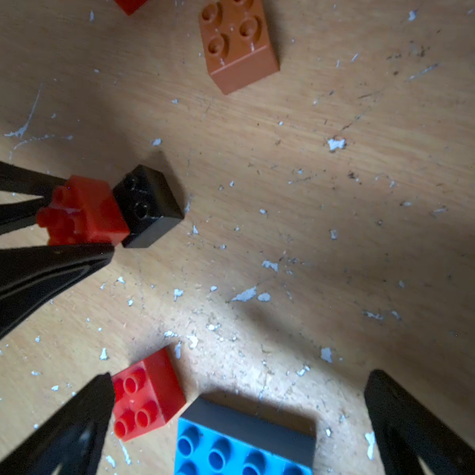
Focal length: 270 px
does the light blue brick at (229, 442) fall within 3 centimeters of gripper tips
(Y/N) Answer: N
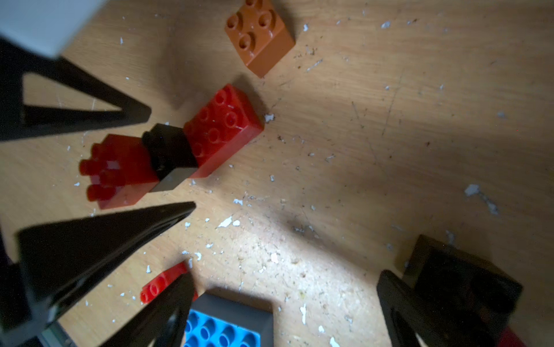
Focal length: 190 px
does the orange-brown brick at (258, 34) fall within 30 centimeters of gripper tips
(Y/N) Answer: Y
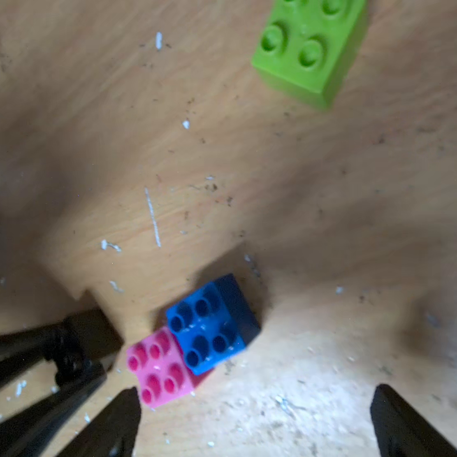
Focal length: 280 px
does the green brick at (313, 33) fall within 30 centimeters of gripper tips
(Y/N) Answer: Y
